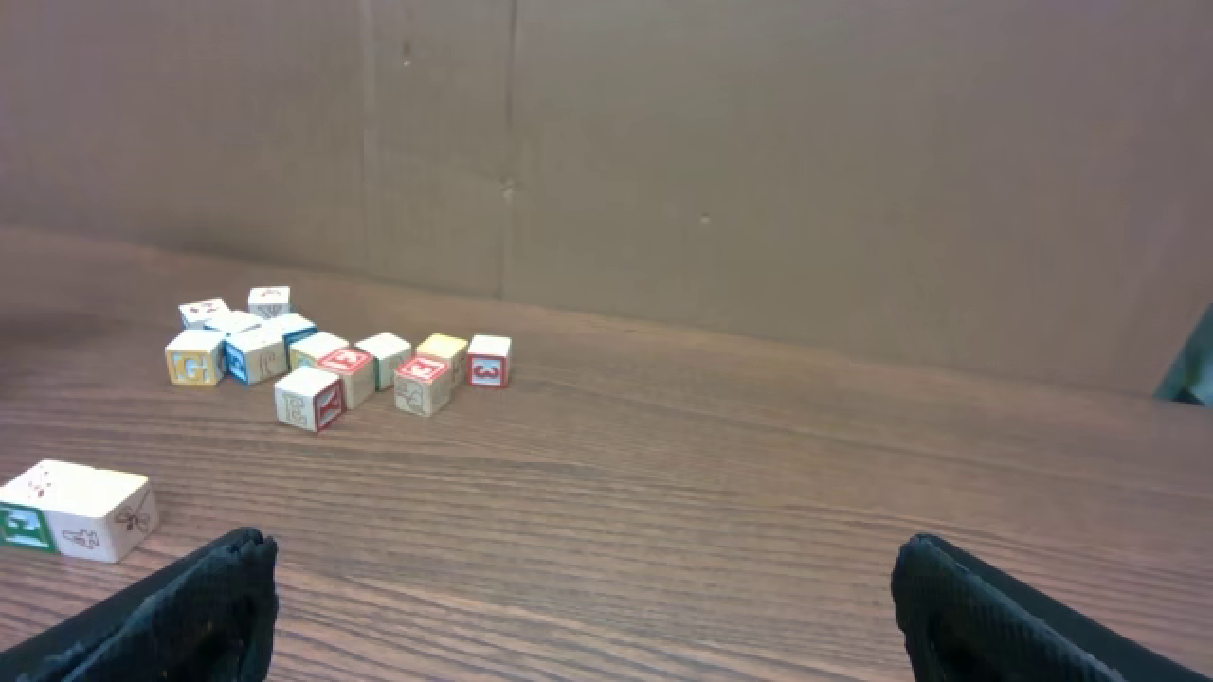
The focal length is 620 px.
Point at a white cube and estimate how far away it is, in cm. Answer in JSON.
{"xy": [309, 398], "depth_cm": 39.3}
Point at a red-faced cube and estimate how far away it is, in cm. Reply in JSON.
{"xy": [489, 347], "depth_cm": 47.5}
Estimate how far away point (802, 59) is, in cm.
51.5
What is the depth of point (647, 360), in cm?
55.1
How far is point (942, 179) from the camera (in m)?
0.540
